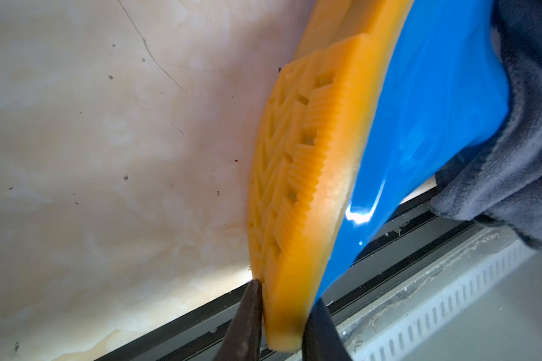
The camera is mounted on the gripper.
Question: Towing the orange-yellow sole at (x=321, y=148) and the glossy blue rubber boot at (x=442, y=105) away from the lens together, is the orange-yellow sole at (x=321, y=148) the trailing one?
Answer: yes

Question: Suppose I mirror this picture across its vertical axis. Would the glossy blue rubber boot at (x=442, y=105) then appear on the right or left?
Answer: left

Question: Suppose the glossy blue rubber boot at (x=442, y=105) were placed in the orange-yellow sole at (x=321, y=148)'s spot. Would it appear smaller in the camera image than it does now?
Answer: no

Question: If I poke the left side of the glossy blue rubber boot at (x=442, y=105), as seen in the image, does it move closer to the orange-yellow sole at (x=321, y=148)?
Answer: no

